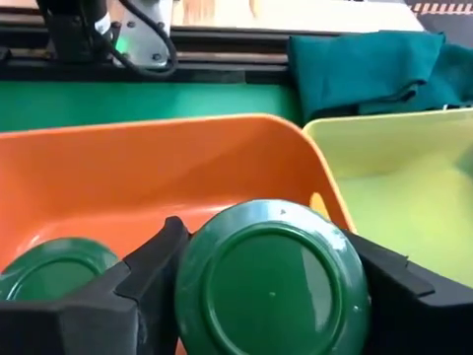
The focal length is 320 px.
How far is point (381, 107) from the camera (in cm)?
24.2
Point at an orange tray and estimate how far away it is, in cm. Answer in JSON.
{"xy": [22, 188], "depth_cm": 19.2}
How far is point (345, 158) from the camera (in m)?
0.24
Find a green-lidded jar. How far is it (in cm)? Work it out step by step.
Position in the image: (272, 299)
Edge pixels: (177, 277), (364, 277)
Size in the image = 364 - 177 = 187 px
Physical size ≈ 4.0 cm
Distance from the camera = focal length · physical size / size in the image = 320 · 4.0 / 187 = 6.8 cm
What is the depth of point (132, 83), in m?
0.32
